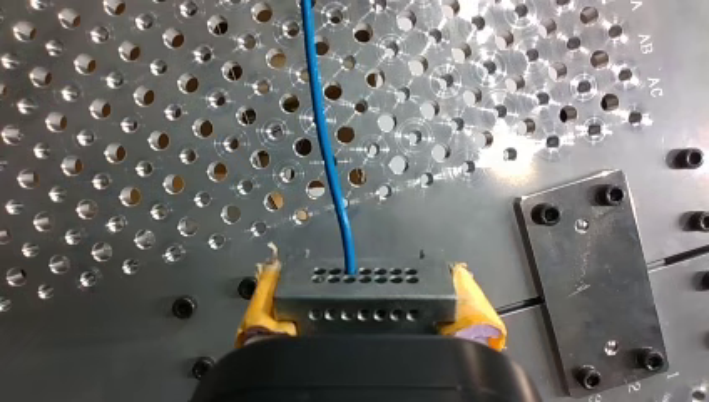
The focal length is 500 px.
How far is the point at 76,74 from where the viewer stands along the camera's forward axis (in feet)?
0.72

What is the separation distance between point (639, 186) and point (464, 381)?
199 millimetres

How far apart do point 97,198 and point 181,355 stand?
0.265 ft

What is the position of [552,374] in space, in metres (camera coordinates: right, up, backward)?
(0.094, -0.076, -0.243)

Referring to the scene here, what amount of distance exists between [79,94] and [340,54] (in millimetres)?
116

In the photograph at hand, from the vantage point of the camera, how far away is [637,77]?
0.759 ft

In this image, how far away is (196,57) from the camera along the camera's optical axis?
222 mm

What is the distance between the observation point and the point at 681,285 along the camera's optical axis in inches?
9.50

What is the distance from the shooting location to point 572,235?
23.2 cm

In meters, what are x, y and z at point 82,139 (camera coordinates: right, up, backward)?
(-0.121, 0.033, -0.224)

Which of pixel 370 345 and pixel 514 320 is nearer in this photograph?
pixel 370 345

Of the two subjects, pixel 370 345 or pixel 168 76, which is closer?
pixel 370 345

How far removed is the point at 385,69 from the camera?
22.6 centimetres

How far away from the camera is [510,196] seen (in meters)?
0.23

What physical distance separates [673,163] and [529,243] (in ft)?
0.25

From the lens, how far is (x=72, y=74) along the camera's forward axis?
0.22 meters

